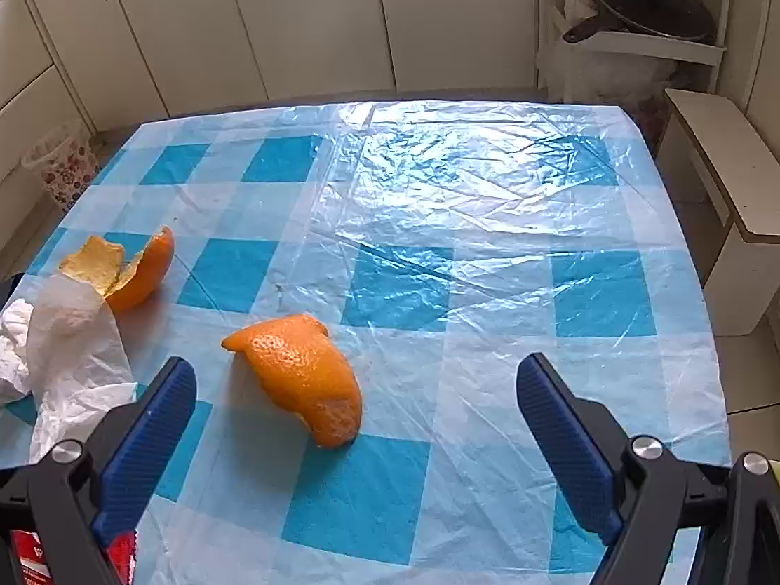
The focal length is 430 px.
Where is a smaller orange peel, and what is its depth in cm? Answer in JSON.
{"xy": [304, 372], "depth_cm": 17.7}
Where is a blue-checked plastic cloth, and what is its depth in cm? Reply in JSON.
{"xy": [462, 211], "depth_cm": 26.3}
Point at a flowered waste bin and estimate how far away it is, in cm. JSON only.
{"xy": [62, 169], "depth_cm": 98.3}
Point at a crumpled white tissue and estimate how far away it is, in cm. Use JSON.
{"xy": [3, 362], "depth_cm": 20.0}
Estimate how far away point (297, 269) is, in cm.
25.7
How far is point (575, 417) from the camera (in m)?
0.08
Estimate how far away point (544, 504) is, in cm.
14.1
